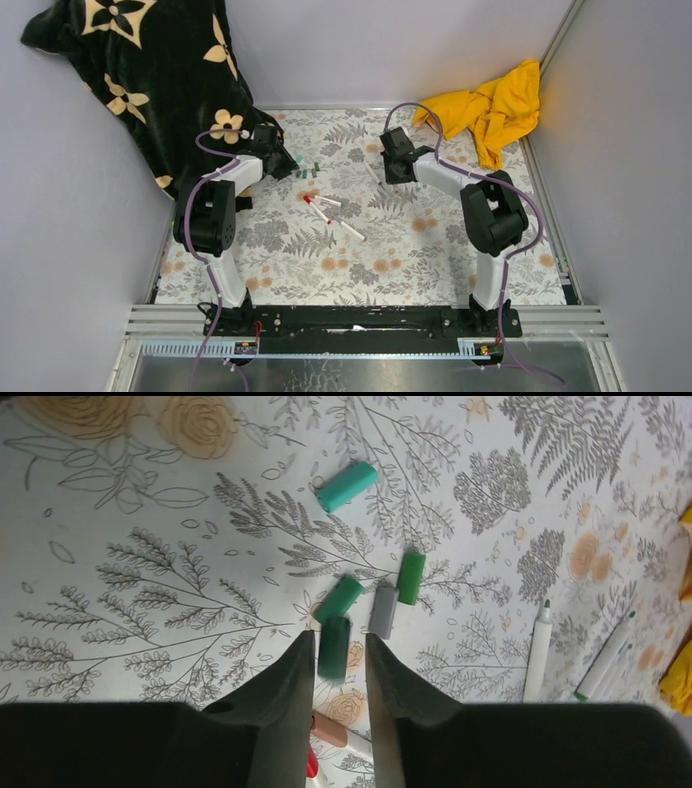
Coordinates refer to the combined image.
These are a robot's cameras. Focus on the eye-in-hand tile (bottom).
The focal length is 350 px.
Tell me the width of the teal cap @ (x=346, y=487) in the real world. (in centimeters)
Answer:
1.4 centimetres
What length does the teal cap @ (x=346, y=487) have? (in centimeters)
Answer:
3.2 centimetres
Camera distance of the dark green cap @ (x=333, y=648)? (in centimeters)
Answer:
18.1 centimetres
